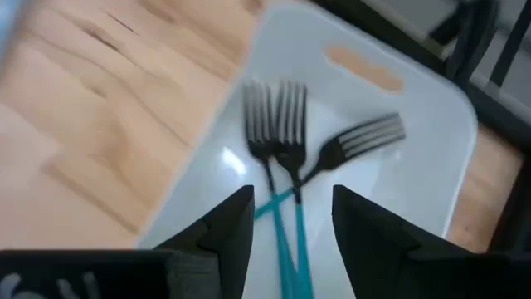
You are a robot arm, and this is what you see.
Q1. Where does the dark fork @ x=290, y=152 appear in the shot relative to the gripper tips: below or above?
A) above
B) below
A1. A

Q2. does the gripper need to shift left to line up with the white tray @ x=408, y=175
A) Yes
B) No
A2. B

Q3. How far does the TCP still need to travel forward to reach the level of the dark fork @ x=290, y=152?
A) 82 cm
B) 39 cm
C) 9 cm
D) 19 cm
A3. C

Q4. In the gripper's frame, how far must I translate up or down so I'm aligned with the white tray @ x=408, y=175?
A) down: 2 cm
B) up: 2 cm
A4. A

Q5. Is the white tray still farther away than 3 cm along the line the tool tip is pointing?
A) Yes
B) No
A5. A

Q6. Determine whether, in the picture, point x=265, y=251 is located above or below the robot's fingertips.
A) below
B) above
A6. A

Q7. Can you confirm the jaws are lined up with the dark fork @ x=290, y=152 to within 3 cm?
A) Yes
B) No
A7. A

